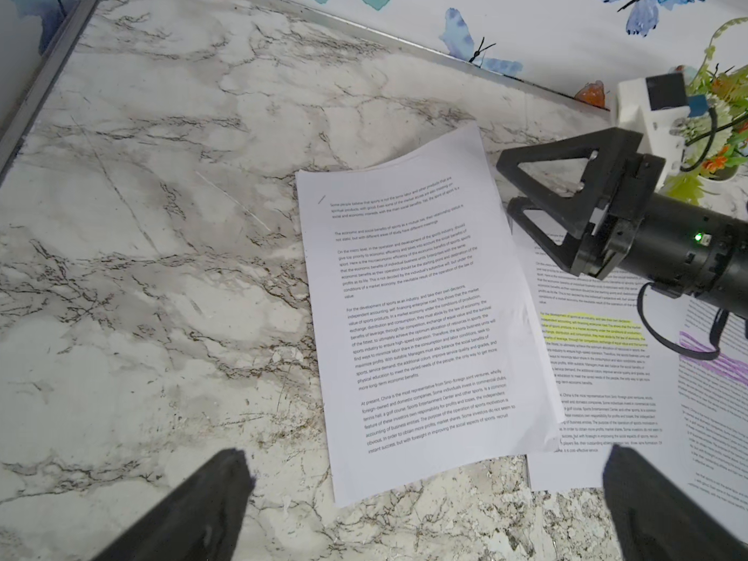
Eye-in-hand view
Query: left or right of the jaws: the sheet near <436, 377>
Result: Easy: right.
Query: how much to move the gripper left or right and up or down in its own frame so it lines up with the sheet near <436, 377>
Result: The gripper should go 1.9 cm to the right and 17.5 cm down.
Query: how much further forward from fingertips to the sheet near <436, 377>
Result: Still 21.2 cm.
